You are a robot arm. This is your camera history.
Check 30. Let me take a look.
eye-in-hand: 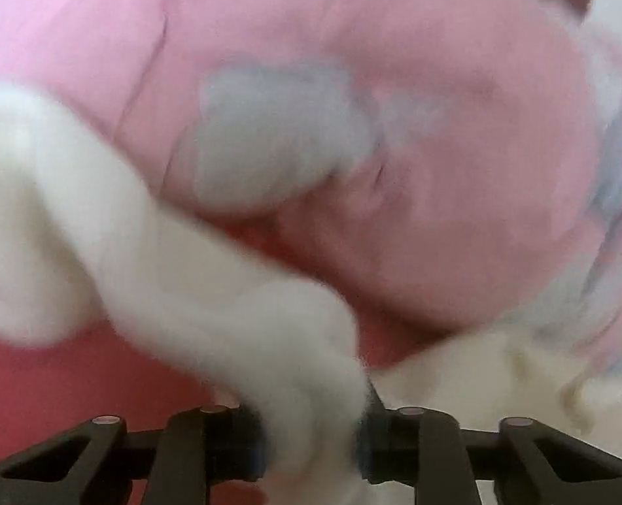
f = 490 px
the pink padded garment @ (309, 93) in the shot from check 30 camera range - 8.9 inches
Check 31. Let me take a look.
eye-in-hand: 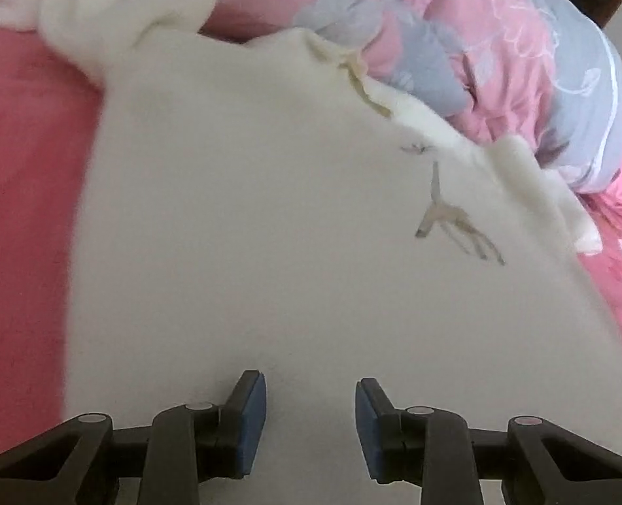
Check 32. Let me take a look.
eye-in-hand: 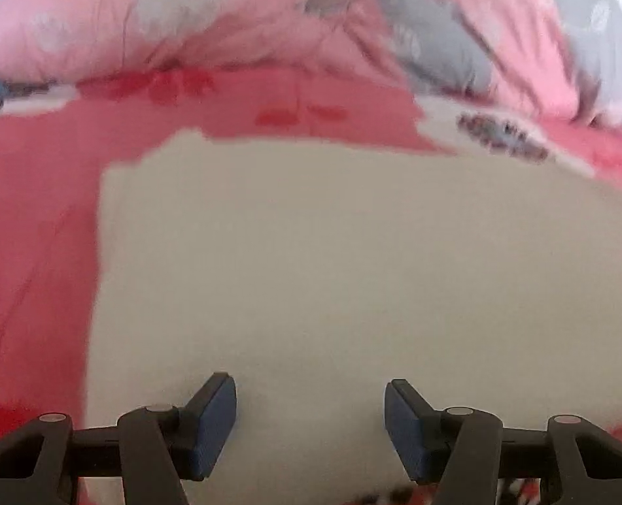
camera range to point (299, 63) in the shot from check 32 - 23.2 inches
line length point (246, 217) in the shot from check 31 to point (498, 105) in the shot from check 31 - 20.9 inches
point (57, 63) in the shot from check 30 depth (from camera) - 7.5 inches
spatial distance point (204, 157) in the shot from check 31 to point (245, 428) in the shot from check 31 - 6.2 inches
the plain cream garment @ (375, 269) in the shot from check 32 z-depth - 9.3 inches
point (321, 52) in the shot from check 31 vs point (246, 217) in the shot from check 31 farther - Point (321, 52) in the shot from check 31
